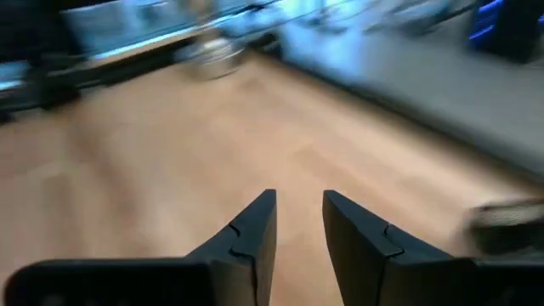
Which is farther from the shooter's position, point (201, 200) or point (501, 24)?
point (501, 24)

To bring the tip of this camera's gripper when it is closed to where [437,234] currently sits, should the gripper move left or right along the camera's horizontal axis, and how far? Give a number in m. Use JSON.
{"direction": "right", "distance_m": 0.138}

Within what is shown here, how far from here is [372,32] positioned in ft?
10.054

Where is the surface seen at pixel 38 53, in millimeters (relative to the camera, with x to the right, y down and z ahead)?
(-427, -179, 490)

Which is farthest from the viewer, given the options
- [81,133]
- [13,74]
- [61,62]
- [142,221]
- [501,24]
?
[501,24]

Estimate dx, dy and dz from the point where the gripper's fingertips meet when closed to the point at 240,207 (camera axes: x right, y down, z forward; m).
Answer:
(-0.050, 0.039, 0.188)

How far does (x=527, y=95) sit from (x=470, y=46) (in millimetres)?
775

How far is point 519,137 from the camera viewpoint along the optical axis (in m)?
1.653

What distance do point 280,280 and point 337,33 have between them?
10.888 feet

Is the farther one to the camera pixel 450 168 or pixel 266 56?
pixel 266 56

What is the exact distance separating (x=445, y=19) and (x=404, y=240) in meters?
3.652

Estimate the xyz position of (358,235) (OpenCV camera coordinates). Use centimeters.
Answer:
(2.1, 2.1, 7.3)

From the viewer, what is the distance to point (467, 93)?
2044mm

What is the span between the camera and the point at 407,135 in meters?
0.364

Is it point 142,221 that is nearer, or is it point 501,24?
point 142,221

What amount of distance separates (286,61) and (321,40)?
273.6 cm

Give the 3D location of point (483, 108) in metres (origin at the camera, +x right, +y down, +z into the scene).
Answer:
(1.420, -0.318, 1.896)

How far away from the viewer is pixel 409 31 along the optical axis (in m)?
2.998

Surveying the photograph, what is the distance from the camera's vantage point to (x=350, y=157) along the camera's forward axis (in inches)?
13.44

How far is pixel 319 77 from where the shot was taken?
488 millimetres

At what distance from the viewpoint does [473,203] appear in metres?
0.277

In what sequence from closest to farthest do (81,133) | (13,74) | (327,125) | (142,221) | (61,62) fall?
(142,221) < (327,125) < (81,133) < (13,74) < (61,62)

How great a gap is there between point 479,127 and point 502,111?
265 millimetres

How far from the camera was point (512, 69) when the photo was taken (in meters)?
2.247

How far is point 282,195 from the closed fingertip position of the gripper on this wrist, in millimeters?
199

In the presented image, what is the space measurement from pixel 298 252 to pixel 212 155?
0.176 metres

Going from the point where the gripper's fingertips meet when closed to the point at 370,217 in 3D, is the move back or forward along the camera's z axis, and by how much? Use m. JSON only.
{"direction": "back", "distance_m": 0.028}
